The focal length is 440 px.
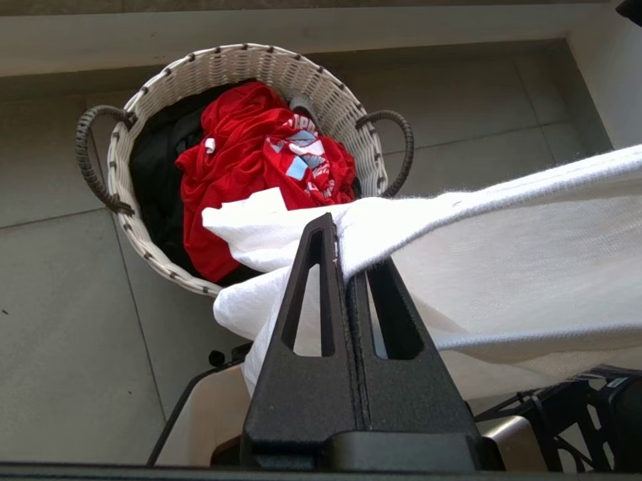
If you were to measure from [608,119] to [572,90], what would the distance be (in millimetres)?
142

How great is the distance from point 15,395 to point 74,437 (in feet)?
0.412

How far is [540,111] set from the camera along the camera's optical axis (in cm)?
137.8

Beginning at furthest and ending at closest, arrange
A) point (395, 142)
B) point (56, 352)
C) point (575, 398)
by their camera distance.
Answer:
point (395, 142) → point (56, 352) → point (575, 398)

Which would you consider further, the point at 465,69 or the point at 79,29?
the point at 465,69

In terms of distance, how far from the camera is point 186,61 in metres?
0.600

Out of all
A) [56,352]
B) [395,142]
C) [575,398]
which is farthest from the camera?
[395,142]

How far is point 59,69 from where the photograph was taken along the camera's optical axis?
0.808 metres

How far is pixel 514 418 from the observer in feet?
1.639

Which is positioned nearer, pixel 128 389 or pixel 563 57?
pixel 128 389

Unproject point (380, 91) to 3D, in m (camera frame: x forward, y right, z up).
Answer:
(1.211, 0.162, 0.412)

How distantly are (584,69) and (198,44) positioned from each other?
1103mm

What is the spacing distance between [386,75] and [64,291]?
97.5cm

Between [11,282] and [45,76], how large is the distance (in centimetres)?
40.1

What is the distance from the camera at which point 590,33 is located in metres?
1.247

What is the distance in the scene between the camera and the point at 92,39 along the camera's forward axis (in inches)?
29.71

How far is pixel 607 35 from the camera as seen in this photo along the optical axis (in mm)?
1204

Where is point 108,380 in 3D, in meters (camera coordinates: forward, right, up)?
(0.777, -0.395, -0.260)

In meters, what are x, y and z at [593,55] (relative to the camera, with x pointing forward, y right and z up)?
(1.258, 0.764, 0.522)

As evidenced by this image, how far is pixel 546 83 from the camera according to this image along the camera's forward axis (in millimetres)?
1402

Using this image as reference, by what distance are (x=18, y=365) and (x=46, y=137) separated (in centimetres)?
45.3

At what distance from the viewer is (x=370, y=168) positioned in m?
0.671

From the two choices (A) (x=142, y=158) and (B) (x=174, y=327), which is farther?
(B) (x=174, y=327)
